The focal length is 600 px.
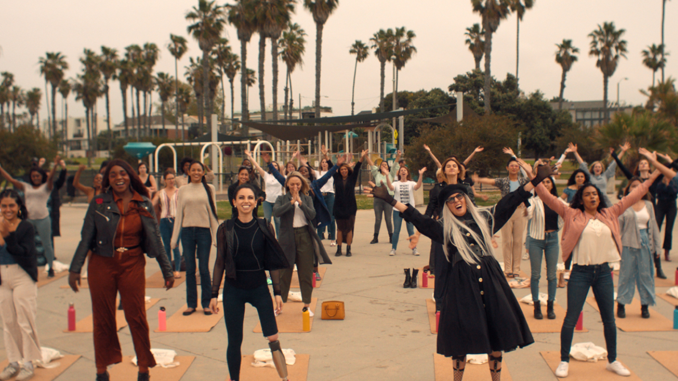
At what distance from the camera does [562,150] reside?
5357 cm

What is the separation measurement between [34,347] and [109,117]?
63.7 m

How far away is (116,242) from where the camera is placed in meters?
5.30

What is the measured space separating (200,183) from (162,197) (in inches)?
81.0

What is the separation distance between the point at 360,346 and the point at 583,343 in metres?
2.44

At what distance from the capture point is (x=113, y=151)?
56565mm

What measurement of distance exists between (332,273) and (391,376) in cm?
522

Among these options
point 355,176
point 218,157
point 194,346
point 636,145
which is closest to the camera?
point 194,346

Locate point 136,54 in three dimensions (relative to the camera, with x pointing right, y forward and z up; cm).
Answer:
(-2157, 6602, 1464)

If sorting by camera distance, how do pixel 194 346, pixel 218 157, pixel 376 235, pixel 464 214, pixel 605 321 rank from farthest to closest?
pixel 218 157, pixel 376 235, pixel 194 346, pixel 605 321, pixel 464 214

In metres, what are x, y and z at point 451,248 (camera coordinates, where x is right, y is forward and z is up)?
(0.93, 4.85, -0.48)

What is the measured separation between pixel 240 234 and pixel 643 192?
3.81m

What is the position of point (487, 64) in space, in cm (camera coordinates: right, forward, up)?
(954, 3791, 806)

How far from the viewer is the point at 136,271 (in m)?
5.34

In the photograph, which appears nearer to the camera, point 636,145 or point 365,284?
point 365,284

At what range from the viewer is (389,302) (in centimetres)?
874

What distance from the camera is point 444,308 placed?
188 inches

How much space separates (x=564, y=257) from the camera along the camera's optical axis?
597 centimetres

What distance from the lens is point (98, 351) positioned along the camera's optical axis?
5.35 meters

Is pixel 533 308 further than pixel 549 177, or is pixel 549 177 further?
pixel 533 308

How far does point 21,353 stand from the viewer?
5.99 m

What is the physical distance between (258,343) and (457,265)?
309cm

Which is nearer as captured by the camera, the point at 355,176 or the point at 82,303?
the point at 82,303
